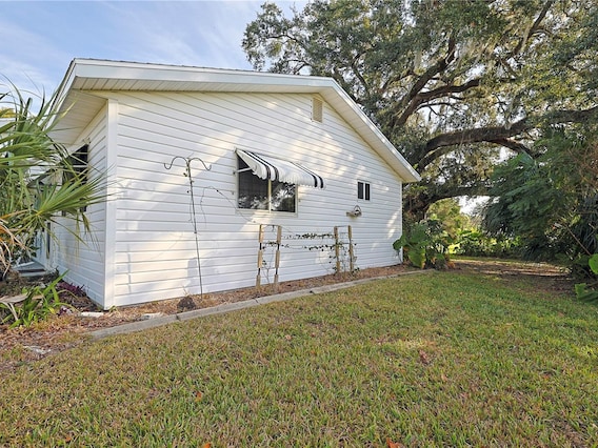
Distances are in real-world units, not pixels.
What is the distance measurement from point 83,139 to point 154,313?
423cm

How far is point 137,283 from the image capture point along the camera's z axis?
5.09 m

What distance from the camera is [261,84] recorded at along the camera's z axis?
6.54 metres

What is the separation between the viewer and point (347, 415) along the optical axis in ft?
7.47

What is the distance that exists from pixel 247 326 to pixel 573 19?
13.1m

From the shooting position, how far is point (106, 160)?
4916mm

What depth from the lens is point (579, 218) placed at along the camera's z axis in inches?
295

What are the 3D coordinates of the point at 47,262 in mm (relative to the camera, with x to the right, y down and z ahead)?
(-7270, 1112, 9033)

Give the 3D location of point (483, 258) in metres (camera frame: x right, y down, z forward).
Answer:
(9.97, 1.84, 16.55)

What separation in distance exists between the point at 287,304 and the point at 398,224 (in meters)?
7.68

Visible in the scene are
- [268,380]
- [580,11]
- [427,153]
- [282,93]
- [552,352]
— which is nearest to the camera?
[268,380]

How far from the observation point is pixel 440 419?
2.25 m

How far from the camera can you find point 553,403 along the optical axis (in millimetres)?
2447

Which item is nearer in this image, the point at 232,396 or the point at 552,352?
the point at 232,396

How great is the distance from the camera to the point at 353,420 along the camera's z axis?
223 cm

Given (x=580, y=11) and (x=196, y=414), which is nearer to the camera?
(x=196, y=414)

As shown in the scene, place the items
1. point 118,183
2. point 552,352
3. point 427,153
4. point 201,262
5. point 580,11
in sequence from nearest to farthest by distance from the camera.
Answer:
1. point 552,352
2. point 118,183
3. point 201,262
4. point 580,11
5. point 427,153

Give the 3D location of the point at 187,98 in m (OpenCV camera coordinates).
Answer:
(-2.07, -2.35, 5.79)

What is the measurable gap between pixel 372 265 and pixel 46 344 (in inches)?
338

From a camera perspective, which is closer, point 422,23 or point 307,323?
point 307,323

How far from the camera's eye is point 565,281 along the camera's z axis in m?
8.23

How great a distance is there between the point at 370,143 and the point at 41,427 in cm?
998

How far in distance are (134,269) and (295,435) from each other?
4056 millimetres
